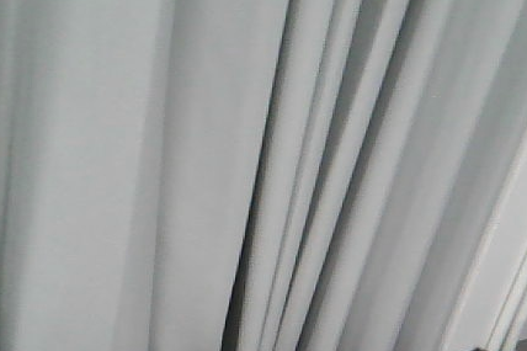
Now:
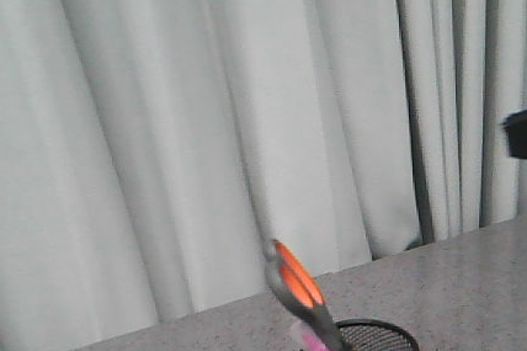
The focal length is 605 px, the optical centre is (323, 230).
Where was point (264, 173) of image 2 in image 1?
[24, 292]
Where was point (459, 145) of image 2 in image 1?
[287, 298]
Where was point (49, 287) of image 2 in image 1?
out of view
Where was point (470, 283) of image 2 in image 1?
out of view
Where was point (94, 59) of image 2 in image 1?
out of view
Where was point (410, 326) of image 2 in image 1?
out of view
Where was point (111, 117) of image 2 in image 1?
out of view
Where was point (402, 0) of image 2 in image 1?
[270, 129]
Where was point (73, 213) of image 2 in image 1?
out of view
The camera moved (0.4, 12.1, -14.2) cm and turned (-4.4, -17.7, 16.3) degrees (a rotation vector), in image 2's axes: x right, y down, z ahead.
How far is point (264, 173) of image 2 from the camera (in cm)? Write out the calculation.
Match in image 1: (24, 292)
Lens distortion: small
With the camera's turn undone = (24, 292) rotated by (4.4, 17.7, -16.3) degrees = (250, 291)
Disparity in y = 291 - 173 = 118 px
Pixels from centre = 291 - 230 = 61 px
Depth = (focal length · move down - pixels from centre · move ahead) / disparity = (605 · 12.1 - 61 · (-14.2)) / 118 = (7320.5 - (-866.2)) / 118 = 8186.7 / 118 = 69.4 cm
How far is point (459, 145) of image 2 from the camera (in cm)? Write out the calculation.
Match in image 1: (287, 298)
Lens distortion: small
With the camera's turn undone = (287, 298) rotated by (4.4, 17.7, -16.3) degrees = (489, 233)
Disparity in y = 233 - 145 = 88 px
Pixels from centre = 233 - 230 = 3 px
Depth = (focal length · move down - pixels from centre · move ahead) / disparity = (605 · 12.1 - 3 · (-14.2)) / 88 = (7320.5 - (-42.6)) / 88 = 7363.1 / 88 = 83.7 cm
